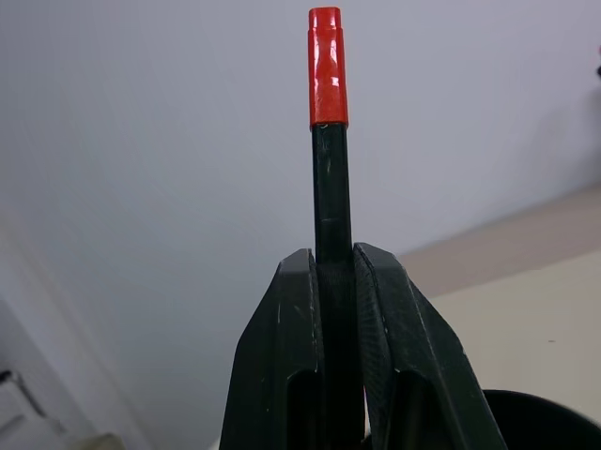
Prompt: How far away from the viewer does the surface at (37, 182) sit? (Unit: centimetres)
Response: 84.0 centimetres

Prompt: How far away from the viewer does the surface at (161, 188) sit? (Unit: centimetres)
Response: 78.2 centimetres

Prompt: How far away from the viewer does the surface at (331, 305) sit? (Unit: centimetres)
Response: 8.7 centimetres

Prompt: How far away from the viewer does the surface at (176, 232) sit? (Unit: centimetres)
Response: 80.1 centimetres

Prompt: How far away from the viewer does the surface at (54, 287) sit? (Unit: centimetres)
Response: 94.6 centimetres

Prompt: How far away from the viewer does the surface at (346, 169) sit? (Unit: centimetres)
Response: 9.9 centimetres

